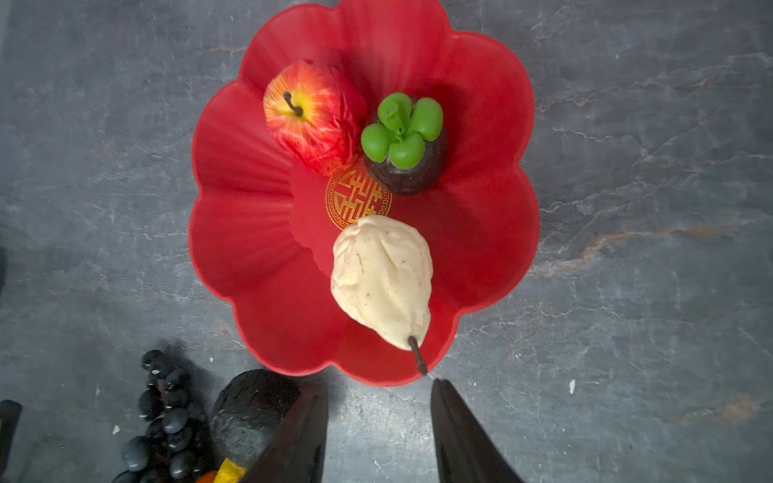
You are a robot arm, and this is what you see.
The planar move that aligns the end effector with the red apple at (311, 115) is four centimetres to the left and eight centimetres up.
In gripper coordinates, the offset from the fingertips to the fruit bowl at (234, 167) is twelve centimetres to the left, four centimetres up and seventeen centimetres forward.
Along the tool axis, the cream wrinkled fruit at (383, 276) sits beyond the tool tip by six centimetres.
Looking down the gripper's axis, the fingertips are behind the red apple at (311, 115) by twelve centimetres.
